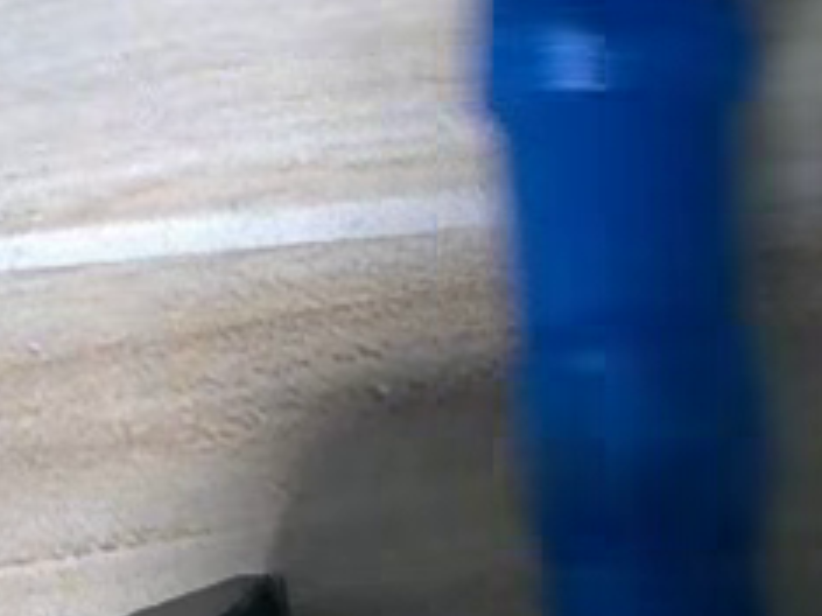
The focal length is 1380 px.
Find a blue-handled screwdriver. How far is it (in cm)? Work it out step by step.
Position in the image: (620, 456)
Edges: (532, 500), (763, 486)
Span in the image = √((763 − 532)² + (500 − 486)²) = 231 px
Actual span ≈ 1.6 cm
Depth = focal length × actual span ÷ span in the image = 1380 × 1.6 ÷ 231 = 9.6 cm
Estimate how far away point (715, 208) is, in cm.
9.7
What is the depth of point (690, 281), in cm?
9.6
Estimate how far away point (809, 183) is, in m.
0.106
